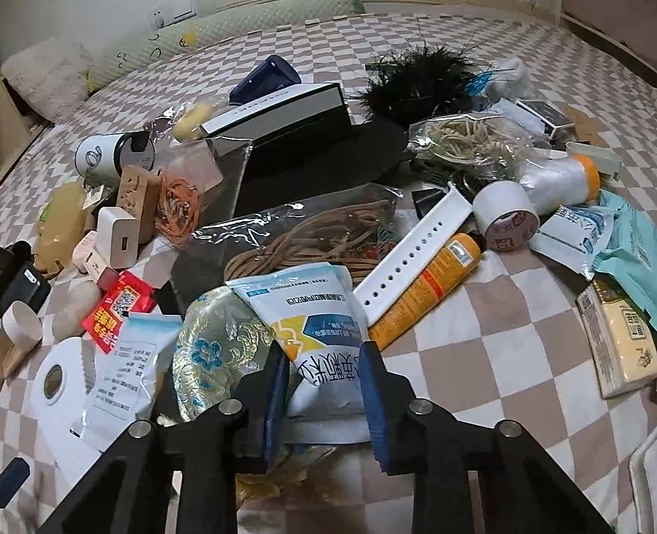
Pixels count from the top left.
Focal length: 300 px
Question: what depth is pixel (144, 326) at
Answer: 17 centimeters.

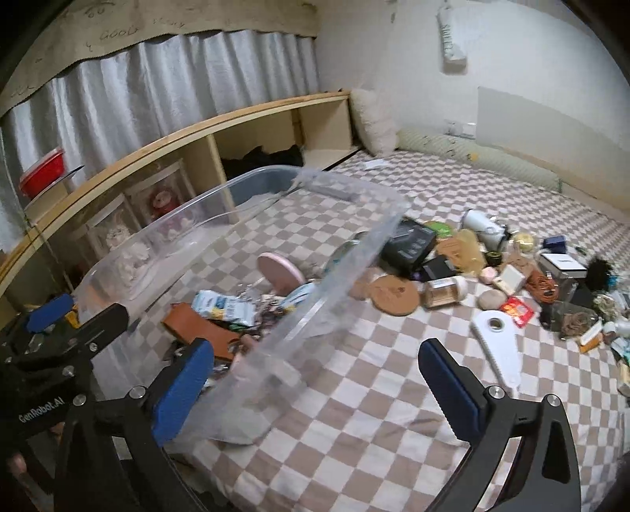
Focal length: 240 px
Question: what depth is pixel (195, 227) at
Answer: 33 centimeters.

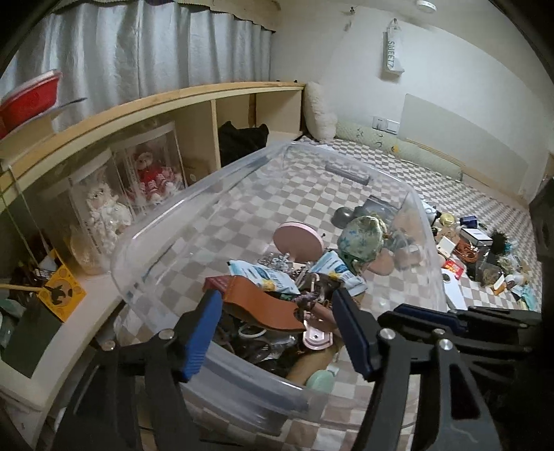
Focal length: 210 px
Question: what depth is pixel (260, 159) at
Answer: 30 centimeters.

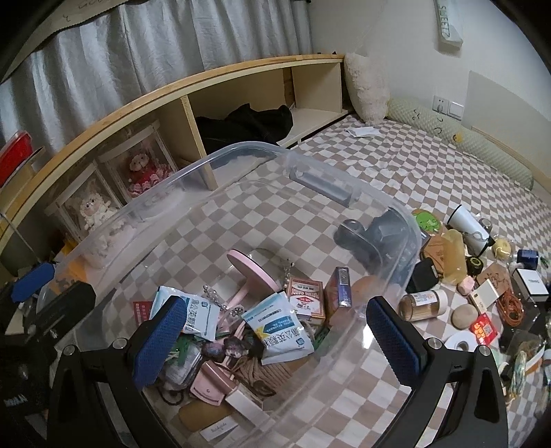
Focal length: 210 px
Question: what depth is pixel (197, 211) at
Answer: 49 centimeters.

